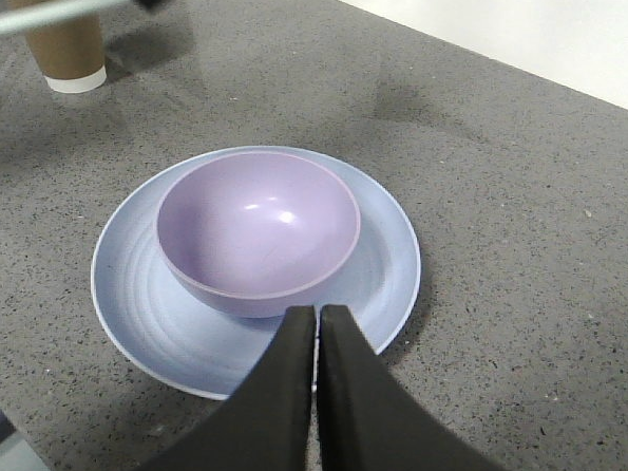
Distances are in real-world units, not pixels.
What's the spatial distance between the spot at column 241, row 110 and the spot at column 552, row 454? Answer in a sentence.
It comes to 40.4cm.
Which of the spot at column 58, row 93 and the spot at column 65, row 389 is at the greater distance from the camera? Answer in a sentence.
I'd go with the spot at column 58, row 93.
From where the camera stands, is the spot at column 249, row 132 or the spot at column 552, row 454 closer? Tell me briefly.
The spot at column 552, row 454, I think.
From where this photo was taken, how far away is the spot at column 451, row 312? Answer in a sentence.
The spot at column 451, row 312 sits about 37.9cm away.
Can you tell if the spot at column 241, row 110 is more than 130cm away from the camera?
No
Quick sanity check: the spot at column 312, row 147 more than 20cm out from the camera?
Yes
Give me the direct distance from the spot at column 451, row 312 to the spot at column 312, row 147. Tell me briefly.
Approximately 21.1cm.
